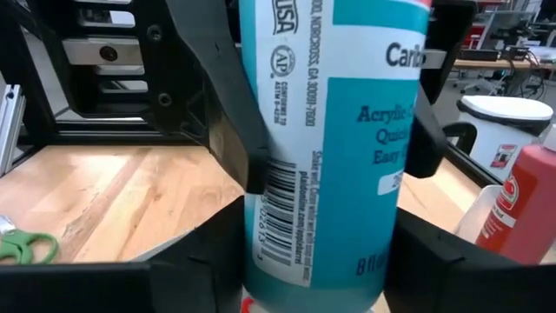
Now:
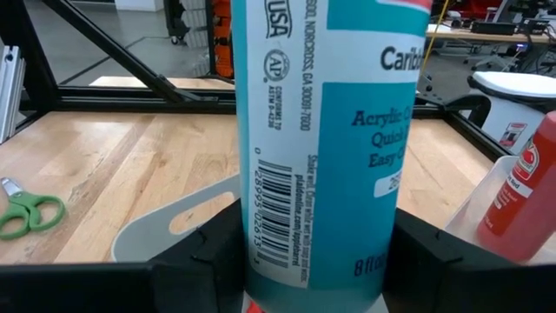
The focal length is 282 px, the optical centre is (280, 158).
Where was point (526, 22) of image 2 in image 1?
[507, 49]
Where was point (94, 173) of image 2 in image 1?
[88, 208]
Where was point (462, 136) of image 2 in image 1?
[451, 162]
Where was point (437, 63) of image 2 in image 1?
hidden
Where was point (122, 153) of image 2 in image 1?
[117, 187]
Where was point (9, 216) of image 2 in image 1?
[1, 256]
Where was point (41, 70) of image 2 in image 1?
[39, 105]
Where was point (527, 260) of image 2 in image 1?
hidden
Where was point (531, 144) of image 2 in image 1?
[510, 175]
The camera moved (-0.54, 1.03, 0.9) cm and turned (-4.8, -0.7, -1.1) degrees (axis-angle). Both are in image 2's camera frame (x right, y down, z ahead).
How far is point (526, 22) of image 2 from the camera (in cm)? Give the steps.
Match in image 1: (507, 49)
Lens distortion: small
With the camera's turn undone = (507, 49) rotated by (4.8, 0.7, 1.1) degrees = (524, 24)
Shift in x = 524 − 526 = -2 px, too small to triangulate
Depth ≈ 196.5 cm
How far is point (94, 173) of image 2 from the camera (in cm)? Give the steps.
Match in image 1: (88, 208)
Lens distortion: small
With the camera's turn undone = (88, 208) rotated by (4.8, 0.7, 1.1) degrees = (94, 180)
Shift in y = 180 − 173 = 7 px, too small to triangulate
Depth ≈ 35.4 cm
